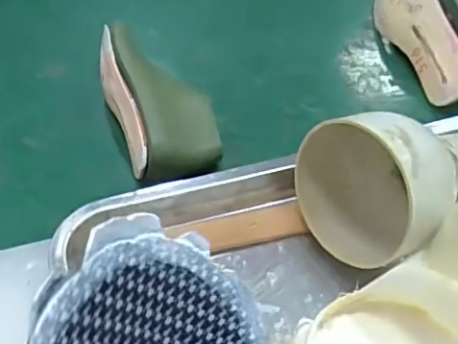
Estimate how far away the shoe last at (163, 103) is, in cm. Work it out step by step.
Edge pixels: (118, 22), (177, 179)
Real size ≈ 14.8 cm
Size in pixels = √((177 − 118)² + (179 − 22)²) = 168 px
Focal length ≈ 550 px
Distance = focal length × real size ÷ size in pixels = 550 × 14.8 ÷ 168 = 48.5 cm
